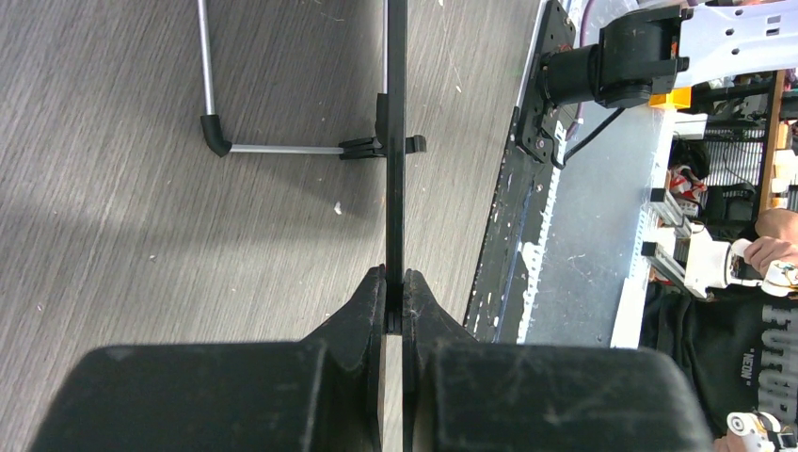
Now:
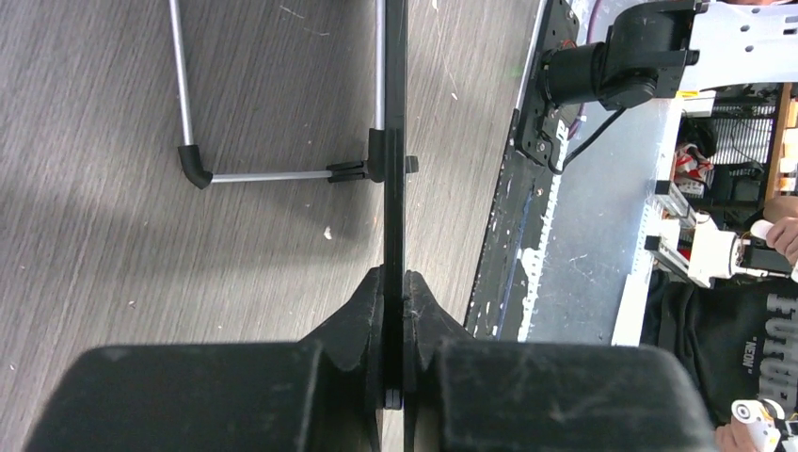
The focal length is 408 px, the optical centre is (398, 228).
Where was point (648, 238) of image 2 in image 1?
[645, 244]
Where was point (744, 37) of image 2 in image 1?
[730, 40]
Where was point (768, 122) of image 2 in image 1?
[759, 145]
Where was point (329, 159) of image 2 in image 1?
[341, 137]
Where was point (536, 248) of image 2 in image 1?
[536, 243]
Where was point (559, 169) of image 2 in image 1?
[560, 163]
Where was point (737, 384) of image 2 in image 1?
[735, 396]
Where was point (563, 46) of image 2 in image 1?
[560, 49]
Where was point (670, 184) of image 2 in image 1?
[665, 191]
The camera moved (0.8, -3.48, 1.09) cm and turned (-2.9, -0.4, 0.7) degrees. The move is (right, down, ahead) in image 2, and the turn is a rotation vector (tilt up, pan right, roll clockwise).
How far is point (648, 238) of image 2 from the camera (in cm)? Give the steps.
In image 1: (645, 244)
Lens distortion: small
Without the rotation = (645, 244) rotated by (2.9, 0.4, -0.7) degrees = (649, 220)
Disparity in y = 220 - 238 = -18 px
Pixels from centre = 220 - 228 = -8 px
Depth = (focal length * move down - pixels from centre * move ahead) / disparity = (408 * (-3.48) - (-8) * 1.09) / (-18) = (-1419.84 - (-8.72)) / (-18) = -1411.12 / (-18) = 78.4 cm
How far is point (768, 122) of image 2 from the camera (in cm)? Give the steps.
In image 1: (759, 145)
Lens distortion: small
Without the rotation = (759, 145) rotated by (2.9, 0.4, -0.7) degrees = (767, 118)
Disparity in y = 118 - 122 = -4 px, too small to triangulate
Estimated depth: about 298.5 cm
